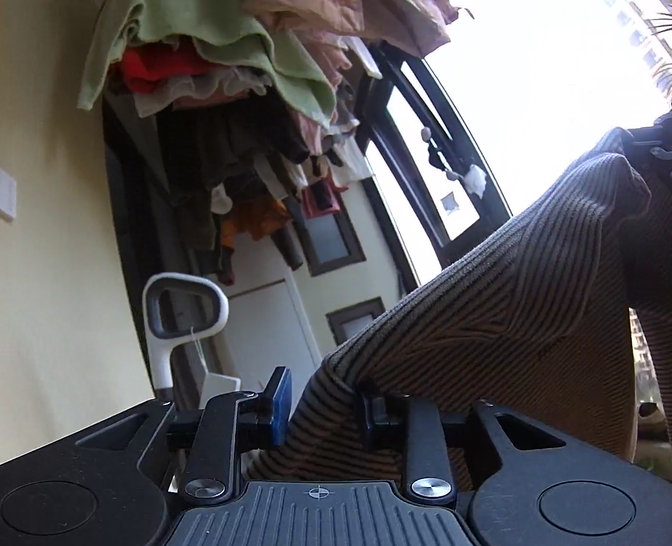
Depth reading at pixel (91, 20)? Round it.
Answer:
111 centimetres
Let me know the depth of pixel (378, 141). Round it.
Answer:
233 centimetres
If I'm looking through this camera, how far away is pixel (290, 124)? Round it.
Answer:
133 centimetres
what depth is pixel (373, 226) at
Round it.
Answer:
301 centimetres
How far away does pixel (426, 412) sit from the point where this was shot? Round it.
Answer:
9 centimetres
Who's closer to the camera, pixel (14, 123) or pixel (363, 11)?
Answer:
Pixel (14, 123)
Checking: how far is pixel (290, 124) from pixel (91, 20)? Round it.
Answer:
104 centimetres
